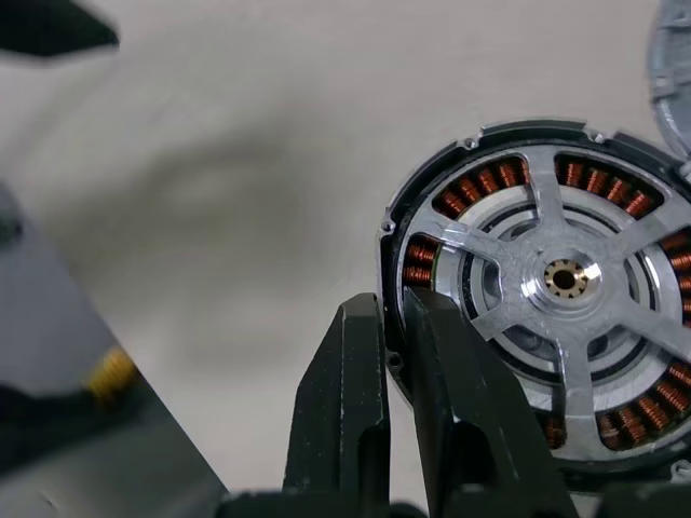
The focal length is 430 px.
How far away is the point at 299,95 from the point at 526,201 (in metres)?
0.119

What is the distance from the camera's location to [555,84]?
0.151 metres

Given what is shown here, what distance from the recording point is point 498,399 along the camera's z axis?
0.064 m

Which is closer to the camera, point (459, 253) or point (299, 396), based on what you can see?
point (299, 396)

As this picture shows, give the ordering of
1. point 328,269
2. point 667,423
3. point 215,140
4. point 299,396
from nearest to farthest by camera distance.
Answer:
1. point 299,396
2. point 667,423
3. point 328,269
4. point 215,140

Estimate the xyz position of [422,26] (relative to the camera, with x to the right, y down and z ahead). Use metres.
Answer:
(0.034, -0.099, 0.178)

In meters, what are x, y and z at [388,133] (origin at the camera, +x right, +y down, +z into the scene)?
(0.018, -0.050, 0.166)

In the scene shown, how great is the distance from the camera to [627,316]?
9.1 cm

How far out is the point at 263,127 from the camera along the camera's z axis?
186 millimetres

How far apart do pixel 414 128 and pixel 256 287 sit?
86 mm

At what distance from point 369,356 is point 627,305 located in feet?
0.200

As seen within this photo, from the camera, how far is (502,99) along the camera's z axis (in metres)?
0.156

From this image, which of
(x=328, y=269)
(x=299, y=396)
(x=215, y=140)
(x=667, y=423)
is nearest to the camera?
(x=299, y=396)

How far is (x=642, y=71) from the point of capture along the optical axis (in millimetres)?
144

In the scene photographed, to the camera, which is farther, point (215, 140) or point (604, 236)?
point (215, 140)

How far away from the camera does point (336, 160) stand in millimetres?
170

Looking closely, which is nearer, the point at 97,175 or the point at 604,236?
the point at 604,236

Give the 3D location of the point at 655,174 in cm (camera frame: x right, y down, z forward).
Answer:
(7.5, -2.1, 10.0)

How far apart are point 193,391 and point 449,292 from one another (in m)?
0.105

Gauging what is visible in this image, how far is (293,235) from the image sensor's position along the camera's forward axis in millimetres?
165

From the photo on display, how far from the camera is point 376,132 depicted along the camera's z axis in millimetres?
168

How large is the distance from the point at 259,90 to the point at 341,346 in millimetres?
156

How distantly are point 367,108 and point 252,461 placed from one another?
13.9 centimetres
